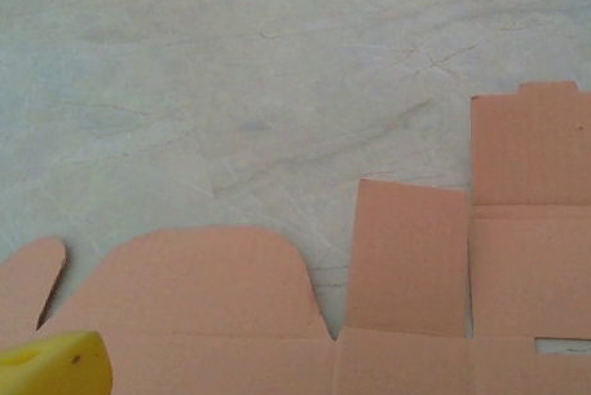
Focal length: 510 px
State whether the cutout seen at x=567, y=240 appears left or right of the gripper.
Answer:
Right
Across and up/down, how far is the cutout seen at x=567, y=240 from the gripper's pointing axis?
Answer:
Right 68 millimeters / down 23 millimeters
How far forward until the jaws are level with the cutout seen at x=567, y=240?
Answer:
About 70 millimeters
